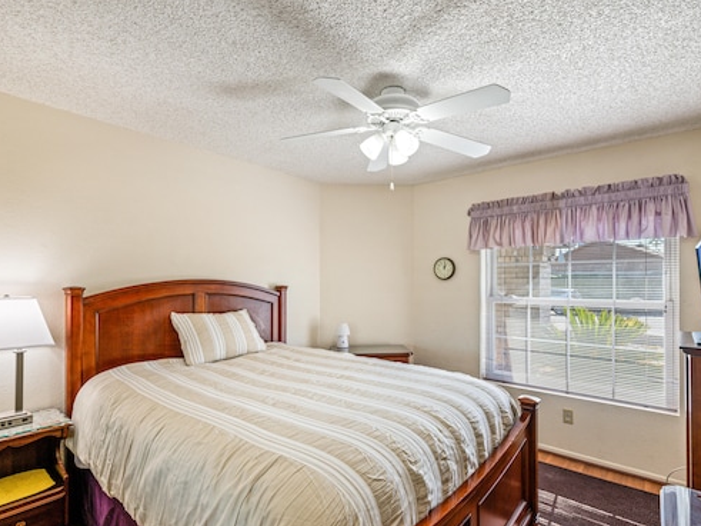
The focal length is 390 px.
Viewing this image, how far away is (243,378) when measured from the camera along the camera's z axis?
7.48ft

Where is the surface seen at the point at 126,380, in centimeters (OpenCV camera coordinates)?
(-127, 67, 220)

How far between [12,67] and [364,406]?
8.10 feet

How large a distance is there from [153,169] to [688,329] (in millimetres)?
4081

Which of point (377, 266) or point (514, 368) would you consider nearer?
point (514, 368)

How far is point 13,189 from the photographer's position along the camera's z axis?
7.56 feet

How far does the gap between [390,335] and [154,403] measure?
2.88 metres

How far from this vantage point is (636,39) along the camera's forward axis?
5.89 ft

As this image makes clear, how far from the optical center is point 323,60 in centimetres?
196

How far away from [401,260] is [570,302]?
5.59 ft

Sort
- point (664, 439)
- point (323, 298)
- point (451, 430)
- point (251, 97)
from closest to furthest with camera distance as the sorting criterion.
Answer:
point (451, 430) < point (251, 97) < point (664, 439) < point (323, 298)

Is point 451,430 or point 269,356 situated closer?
point 451,430

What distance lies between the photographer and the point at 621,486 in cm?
274

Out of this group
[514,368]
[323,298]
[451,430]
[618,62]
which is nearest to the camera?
[451,430]

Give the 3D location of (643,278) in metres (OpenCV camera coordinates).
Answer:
(2.27, 0.12, 3.04)

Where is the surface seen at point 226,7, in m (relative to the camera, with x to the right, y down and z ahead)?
(-0.50, -1.02, 1.61)

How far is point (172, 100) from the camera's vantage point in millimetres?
2426

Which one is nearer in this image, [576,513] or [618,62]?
[618,62]

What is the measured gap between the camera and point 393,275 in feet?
14.4

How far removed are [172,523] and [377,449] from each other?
0.75 metres

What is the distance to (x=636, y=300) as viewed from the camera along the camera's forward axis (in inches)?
121

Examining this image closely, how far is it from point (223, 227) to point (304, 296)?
1.15m

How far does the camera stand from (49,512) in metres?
1.93
